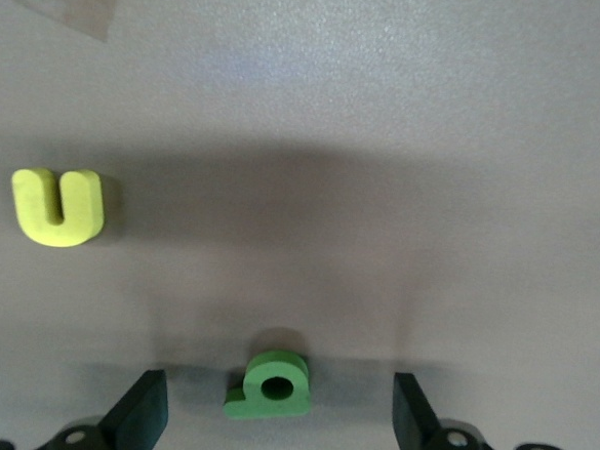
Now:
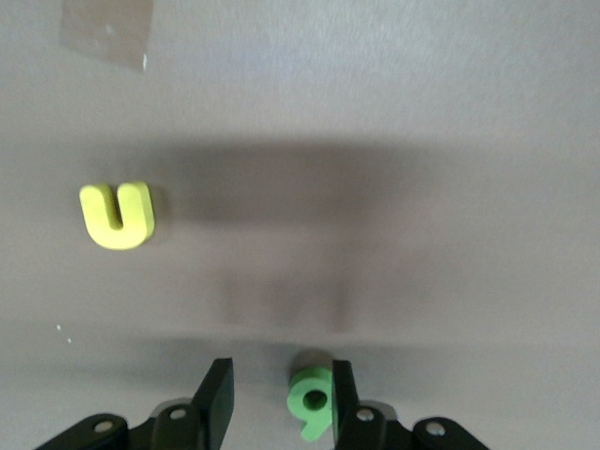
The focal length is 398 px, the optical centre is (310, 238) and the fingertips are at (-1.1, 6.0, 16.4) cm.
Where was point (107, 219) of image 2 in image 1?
[44, 211]
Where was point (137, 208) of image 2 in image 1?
[84, 200]
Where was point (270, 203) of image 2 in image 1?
[242, 209]
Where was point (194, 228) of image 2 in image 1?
[150, 230]
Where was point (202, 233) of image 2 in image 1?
[159, 236]
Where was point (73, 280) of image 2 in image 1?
out of view
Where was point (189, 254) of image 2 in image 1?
[141, 259]
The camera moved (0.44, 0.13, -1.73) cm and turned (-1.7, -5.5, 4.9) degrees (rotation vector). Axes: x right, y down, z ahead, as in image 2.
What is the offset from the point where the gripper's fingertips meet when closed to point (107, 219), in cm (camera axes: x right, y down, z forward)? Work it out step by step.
Same point in image 1: (44, 211)
Lens distortion: small
With the camera's turn undone = (44, 211) rotated by (1.7, 5.5, -4.9) degrees = (94, 221)
Parallax in x = 94 − 107 = -13 px
Pixels from centre = 94 − 310 = -216 px
Depth = (focal length × move right − pixels from centre × move ahead) / parallax = (398 × 0.44 − (-216) × (-1.73)) / (-13) = (175.12 − 373.68) / (-13) = -198.56 / (-13) = 15.3 cm
Right of the camera = (x − centre x) × depth / focal length = (107 − 310) × 15.3 / 398 = -7.8 cm
Down from the camera = (y − centre y) × depth / focal length = (219 − 238) × 15.3 / 398 = -0.7 cm
Offset = (right, down, depth) − fingertips = (-7.8, -0.7, 15.3) − (-1.1, 6.0, 16.4) = (-6.7, -6.7, -1.1) cm
If I closed now, would that point be between the fingertips? no
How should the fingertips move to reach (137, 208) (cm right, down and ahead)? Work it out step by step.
Same point in image 1: (84, 200)
Lens distortion: small
With the camera's turn undone = (84, 200) rotated by (1.7, 5.5, -4.9) degrees = (129, 207)
Parallax in x = 129 − 137 = -8 px, too small to triangulate
Estimated depth ≈ 14.5 cm
Right of the camera = (x − centre x) × depth / focal length = (137 − 310) × 14.5 / 398 = -6.3 cm
Down from the camera = (y − centre y) × depth / focal length = (208 − 238) × 14.5 / 398 = -1.1 cm
Offset = (right, down, depth) − fingertips = (-6.3, -1.1, 14.5) − (-1.1, 6.0, 16.4) = (-5.2, -7.1, -1.9) cm
If I closed now, would that point be between the fingertips? no
